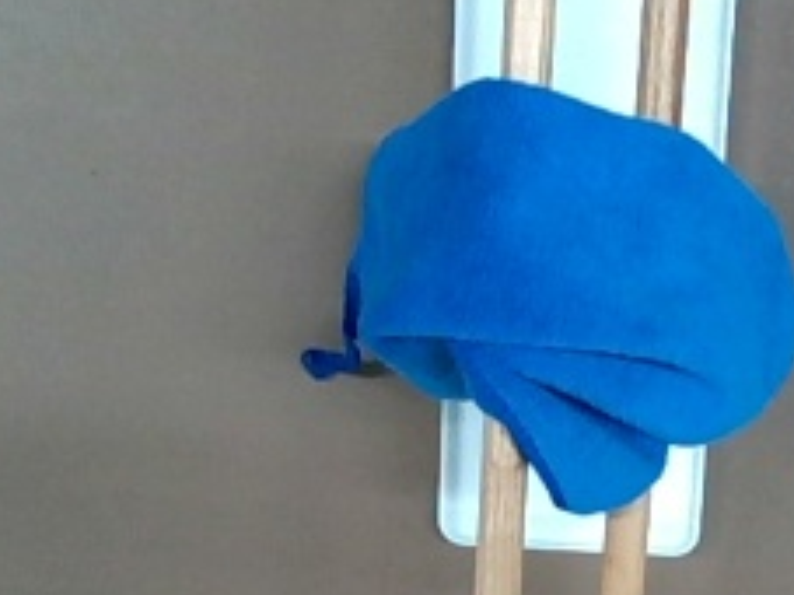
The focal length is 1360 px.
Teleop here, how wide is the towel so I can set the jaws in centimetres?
10.0 centimeters.
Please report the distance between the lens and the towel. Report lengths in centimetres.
39.5 centimeters.
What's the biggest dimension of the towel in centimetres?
15.2 centimeters.
